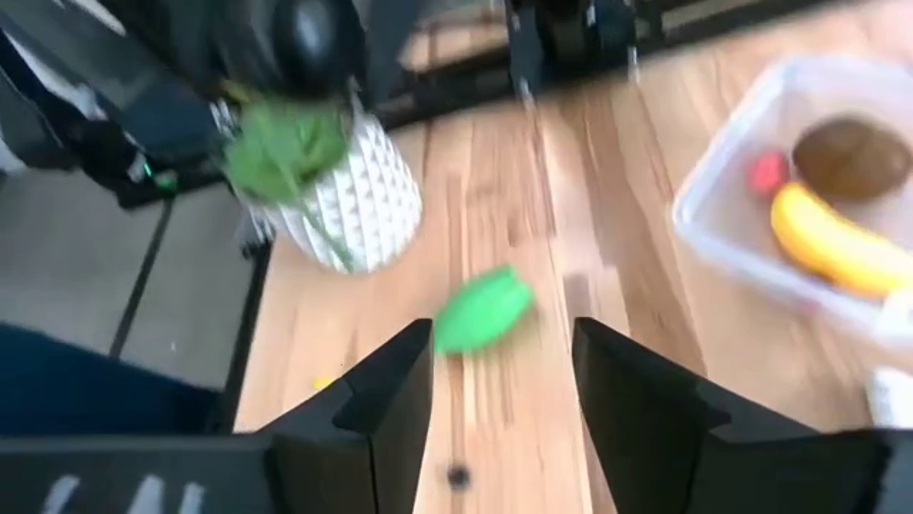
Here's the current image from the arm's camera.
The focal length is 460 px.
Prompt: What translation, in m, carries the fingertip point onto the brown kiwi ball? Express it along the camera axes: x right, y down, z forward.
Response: (0.243, -0.085, 0.190)

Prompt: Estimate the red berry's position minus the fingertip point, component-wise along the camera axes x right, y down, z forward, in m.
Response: (0.214, -0.081, 0.233)

